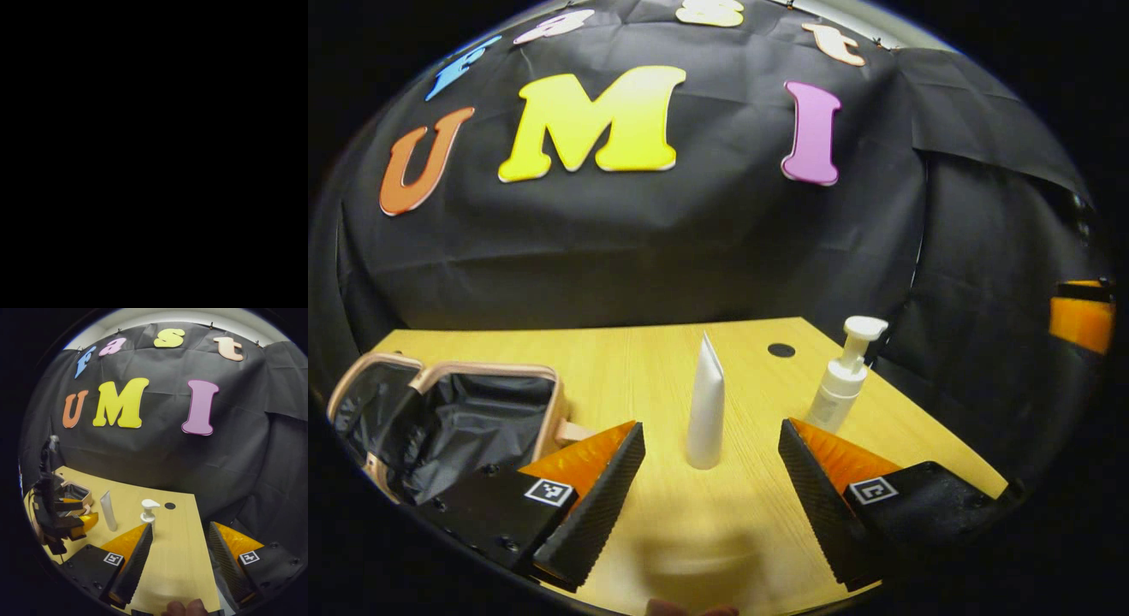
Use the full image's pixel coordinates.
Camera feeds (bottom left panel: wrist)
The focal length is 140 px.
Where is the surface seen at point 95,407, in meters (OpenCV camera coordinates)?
(-0.387, -0.397, 0.782)

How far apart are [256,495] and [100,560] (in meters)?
0.956

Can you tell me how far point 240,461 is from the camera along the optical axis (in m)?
0.699

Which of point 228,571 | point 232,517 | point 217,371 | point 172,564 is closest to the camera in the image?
point 228,571

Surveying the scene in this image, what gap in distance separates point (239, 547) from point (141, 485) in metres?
0.809

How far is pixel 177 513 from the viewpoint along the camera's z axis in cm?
62.8

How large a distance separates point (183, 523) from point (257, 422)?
2.501 feet

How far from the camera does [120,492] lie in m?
0.783

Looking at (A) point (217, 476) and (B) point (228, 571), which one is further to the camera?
(A) point (217, 476)

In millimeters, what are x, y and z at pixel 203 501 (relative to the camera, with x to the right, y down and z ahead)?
(313, 280, 819)

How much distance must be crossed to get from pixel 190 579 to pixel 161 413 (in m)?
0.823

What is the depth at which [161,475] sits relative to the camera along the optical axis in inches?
32.13

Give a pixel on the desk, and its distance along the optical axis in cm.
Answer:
(180, 564), 34.3 cm

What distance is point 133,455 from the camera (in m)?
0.810

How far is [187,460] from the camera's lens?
0.759 m

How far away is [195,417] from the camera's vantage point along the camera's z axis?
670mm

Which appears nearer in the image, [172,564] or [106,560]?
[106,560]

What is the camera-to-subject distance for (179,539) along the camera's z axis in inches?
18.49

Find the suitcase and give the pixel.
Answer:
(74, 492)
